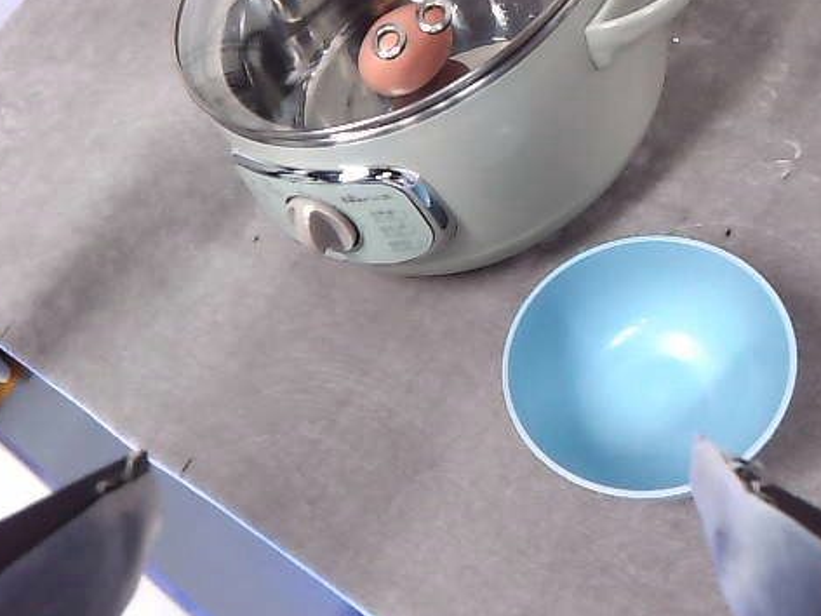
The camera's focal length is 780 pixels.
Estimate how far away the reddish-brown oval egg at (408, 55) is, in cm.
42.9
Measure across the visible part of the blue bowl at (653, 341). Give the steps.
True size ≈ 12.1 cm
Opposite edges: (520, 436), (776, 294)
Size in pixels = √((776 - 520)² + (436 - 294)²) = 293 px
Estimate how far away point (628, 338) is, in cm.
38.2
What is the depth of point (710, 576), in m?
0.334
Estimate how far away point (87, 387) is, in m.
0.522
